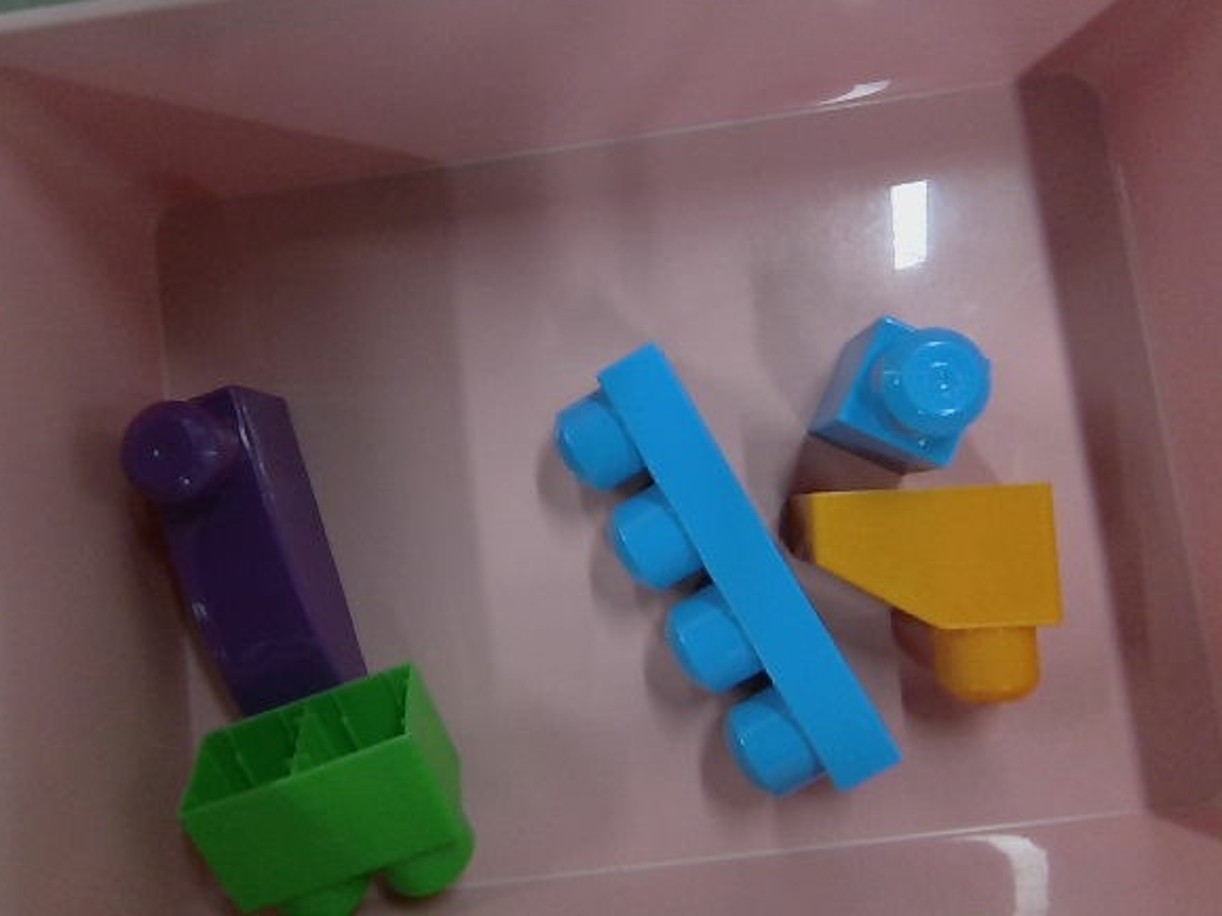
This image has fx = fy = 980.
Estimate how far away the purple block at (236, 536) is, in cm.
27.1
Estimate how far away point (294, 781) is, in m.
0.25
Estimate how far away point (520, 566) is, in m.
0.30
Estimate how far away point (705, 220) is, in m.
0.31
